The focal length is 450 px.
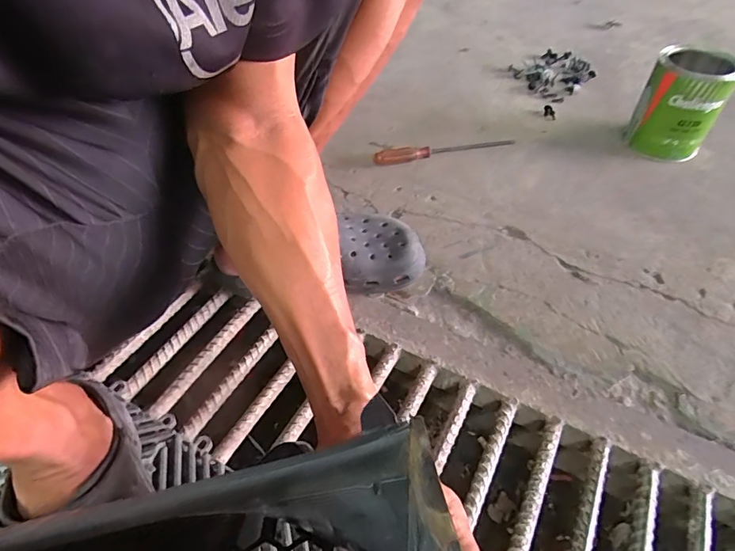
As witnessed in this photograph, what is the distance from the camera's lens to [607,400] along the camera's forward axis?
18.66 inches

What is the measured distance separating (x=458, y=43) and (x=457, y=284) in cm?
74.7

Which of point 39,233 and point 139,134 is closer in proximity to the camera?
point 39,233

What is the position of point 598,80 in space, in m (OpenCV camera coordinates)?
(0.475, -0.402, 0.929)

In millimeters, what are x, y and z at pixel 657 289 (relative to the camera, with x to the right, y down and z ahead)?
(351, 17, 546)

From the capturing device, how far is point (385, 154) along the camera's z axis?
69.7cm

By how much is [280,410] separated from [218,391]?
0.123 metres

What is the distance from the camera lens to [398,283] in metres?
0.558

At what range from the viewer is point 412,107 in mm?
834

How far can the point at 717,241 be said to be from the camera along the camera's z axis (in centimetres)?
57.3

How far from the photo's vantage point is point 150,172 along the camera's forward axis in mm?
318

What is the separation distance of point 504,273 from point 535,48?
0.722 m

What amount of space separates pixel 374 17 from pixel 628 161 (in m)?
0.561

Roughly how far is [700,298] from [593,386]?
181 millimetres

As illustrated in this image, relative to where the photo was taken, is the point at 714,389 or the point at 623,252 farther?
the point at 623,252

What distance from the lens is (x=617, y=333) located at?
0.515 m

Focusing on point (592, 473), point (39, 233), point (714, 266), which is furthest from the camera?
point (714, 266)

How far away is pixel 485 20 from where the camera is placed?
1223 mm

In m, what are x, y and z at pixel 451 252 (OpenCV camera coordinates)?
(0.112, -0.030, 0.603)

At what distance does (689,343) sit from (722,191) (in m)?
0.315

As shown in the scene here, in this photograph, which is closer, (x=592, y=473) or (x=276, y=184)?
(x=276, y=184)

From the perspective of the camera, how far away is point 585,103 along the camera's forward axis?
0.835m

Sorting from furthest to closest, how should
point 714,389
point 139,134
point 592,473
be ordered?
point 714,389, point 592,473, point 139,134
